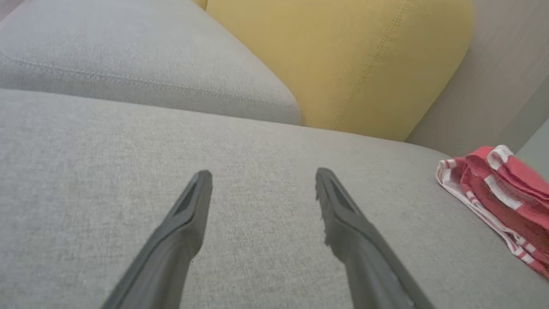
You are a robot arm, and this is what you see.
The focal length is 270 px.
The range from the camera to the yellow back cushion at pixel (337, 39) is 58.5 centimetres.
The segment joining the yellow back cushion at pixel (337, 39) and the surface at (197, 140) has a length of 47.0 centimetres.
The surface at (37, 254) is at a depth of 10.8 centimetres.
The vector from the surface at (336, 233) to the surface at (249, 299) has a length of 7.4 centimetres.
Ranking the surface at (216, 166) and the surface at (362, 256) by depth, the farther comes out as the surface at (216, 166).
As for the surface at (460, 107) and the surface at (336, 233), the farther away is the surface at (460, 107).
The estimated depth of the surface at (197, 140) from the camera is 23.6 centimetres.
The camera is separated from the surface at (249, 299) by 12.9 centimetres.
